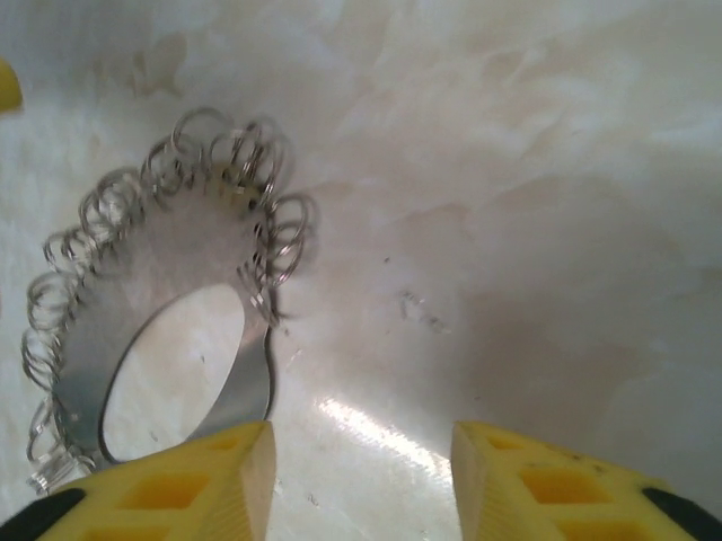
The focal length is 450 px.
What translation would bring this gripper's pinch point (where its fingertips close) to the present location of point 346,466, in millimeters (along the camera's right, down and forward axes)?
(-5, 22, 40)

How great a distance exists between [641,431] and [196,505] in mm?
89

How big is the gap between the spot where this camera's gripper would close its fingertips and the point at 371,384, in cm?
3.6

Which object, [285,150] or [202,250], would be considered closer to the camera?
[285,150]

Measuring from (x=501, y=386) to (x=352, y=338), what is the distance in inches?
1.78

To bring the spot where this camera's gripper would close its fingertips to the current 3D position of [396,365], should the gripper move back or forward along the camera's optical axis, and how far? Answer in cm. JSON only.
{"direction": "forward", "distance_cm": 3.2}

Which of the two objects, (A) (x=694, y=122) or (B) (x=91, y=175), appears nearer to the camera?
(A) (x=694, y=122)

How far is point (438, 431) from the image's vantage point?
0.118 metres

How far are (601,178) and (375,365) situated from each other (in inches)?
2.98

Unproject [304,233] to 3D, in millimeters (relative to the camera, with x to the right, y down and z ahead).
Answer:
(-19, -13, 145)

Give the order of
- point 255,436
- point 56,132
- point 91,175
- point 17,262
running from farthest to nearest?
point 17,262 → point 56,132 → point 91,175 → point 255,436

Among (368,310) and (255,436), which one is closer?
(255,436)

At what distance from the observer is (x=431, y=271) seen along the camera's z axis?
0.396ft

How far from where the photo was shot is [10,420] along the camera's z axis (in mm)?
259

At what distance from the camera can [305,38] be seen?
0.486ft

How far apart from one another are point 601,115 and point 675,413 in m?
0.066

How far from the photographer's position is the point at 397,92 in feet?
0.421

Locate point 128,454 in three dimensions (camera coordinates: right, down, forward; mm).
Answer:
(-103, 79, 194)

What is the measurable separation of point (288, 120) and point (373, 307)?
0.072 m

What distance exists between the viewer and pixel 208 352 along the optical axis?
0.550 feet

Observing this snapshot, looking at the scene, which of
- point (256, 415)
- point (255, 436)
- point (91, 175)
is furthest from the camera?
point (91, 175)

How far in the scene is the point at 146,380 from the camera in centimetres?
18.9

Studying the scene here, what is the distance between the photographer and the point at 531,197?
0.107 meters

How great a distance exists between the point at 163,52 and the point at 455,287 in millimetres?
167

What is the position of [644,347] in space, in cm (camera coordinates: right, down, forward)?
(6.1, 1.5, 9.4)

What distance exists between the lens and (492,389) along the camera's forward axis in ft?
0.363

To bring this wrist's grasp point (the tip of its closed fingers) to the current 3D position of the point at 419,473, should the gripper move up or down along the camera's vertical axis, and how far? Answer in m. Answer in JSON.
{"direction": "down", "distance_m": 0.019}
